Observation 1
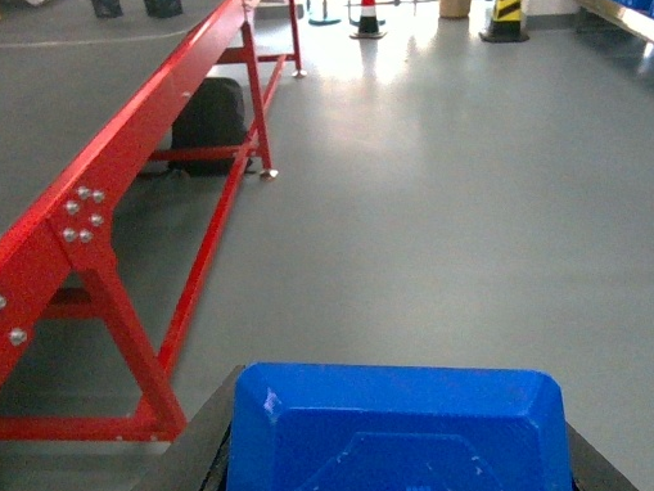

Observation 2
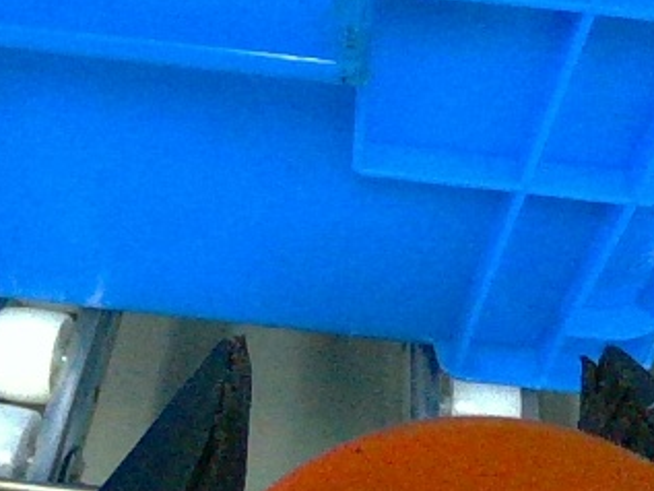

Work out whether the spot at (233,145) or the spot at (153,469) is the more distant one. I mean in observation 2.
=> The spot at (233,145)
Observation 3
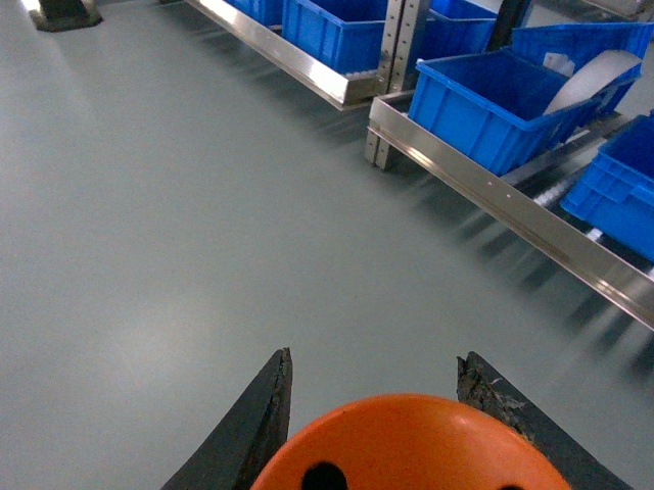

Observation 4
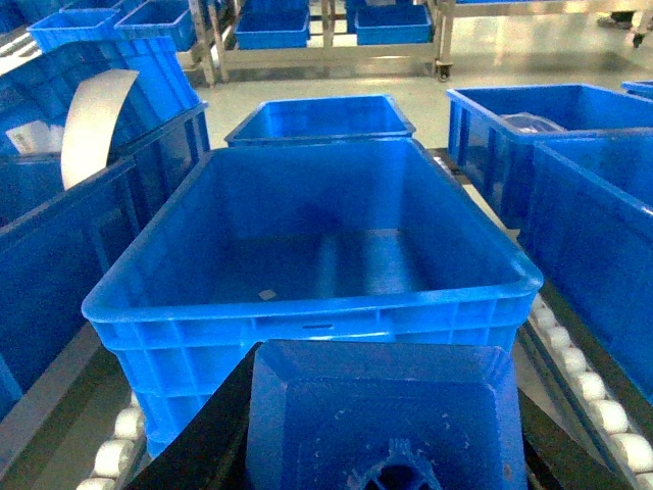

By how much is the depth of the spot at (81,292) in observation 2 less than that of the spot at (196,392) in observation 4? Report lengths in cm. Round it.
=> 6 centimetres
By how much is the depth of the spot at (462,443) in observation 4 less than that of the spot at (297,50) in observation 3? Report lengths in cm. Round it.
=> 136 centimetres
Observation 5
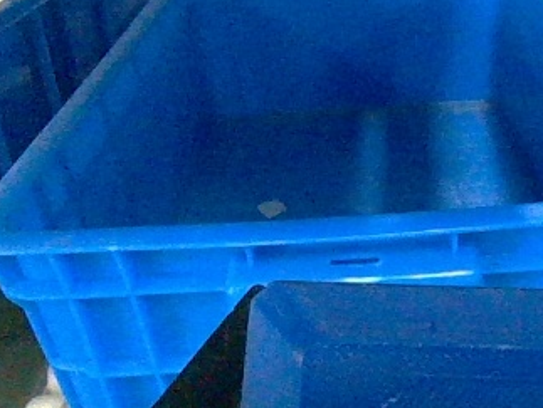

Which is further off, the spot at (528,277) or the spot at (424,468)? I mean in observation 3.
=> The spot at (528,277)
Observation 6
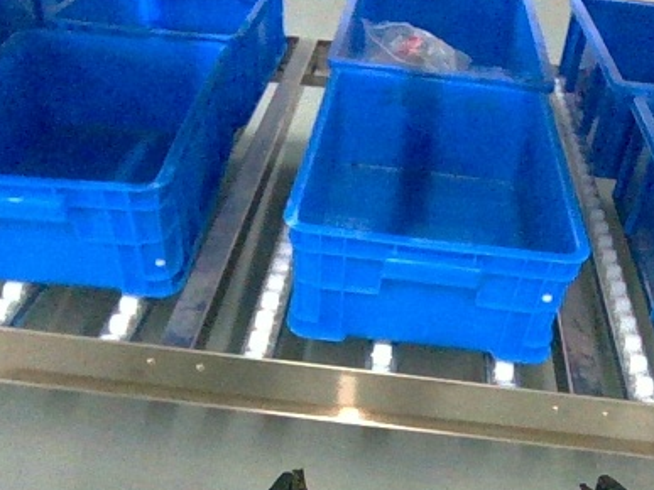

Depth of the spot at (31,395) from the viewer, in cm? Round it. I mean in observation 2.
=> About 25 centimetres
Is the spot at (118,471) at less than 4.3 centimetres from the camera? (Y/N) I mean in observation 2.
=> N
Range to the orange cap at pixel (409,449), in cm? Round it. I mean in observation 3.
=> About 7 centimetres
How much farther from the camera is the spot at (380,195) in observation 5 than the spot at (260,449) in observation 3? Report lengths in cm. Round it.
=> 52 centimetres
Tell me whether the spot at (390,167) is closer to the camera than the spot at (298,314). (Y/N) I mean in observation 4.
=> N
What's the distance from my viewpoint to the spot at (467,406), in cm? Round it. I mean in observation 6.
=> About 76 centimetres
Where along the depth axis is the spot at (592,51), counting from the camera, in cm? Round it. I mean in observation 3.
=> About 124 centimetres
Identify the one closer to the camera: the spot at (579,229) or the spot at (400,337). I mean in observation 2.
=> The spot at (579,229)
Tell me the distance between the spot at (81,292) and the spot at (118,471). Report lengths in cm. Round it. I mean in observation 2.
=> About 17 centimetres
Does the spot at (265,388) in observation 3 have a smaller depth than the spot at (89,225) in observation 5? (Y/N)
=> Y
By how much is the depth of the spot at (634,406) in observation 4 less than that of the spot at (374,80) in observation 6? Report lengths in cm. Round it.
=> 65 centimetres
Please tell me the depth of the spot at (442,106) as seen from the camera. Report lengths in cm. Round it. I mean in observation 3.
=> About 109 centimetres
